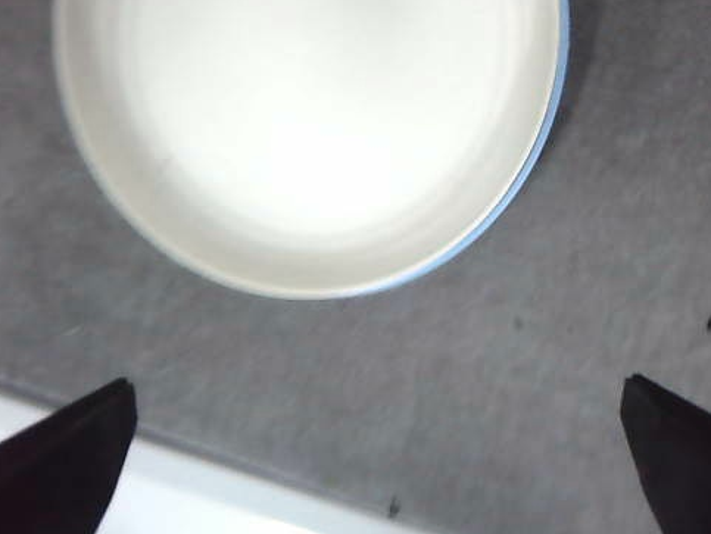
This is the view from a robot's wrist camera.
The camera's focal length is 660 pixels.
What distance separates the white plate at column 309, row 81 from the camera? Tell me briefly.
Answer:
That's 28.7 cm.
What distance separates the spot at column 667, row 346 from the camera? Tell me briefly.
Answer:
That's 27.0 cm.
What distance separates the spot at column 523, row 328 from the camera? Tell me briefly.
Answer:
That's 28.7 cm.
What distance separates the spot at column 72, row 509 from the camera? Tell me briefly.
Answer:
That's 10.5 cm.
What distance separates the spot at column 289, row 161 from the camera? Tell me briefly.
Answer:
That's 29.7 cm.
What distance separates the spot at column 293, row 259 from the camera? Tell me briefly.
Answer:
That's 29.6 cm.
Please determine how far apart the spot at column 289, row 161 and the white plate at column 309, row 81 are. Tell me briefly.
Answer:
I'd say 3.6 cm.
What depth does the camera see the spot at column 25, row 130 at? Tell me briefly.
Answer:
34.3 cm or so.
